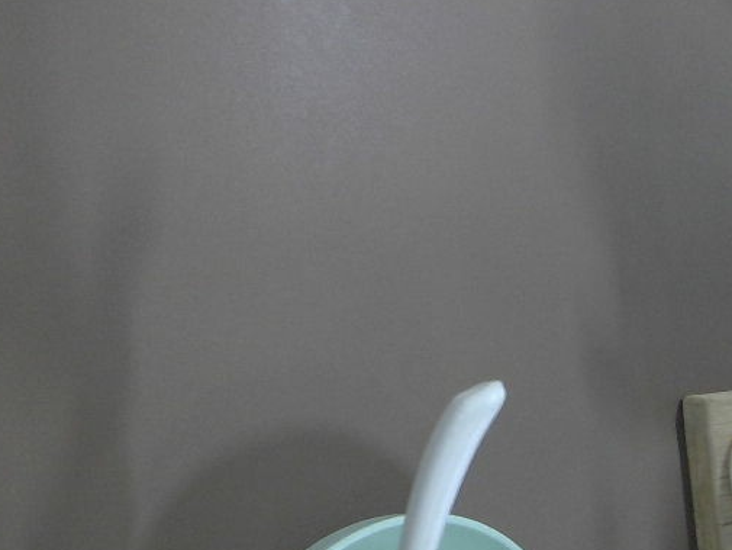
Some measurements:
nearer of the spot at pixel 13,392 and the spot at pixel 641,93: spot at pixel 13,392
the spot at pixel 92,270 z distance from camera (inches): 10.1
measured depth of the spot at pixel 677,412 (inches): 14.3
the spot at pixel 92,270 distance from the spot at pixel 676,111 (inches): 12.9
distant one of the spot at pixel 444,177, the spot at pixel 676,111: spot at pixel 676,111
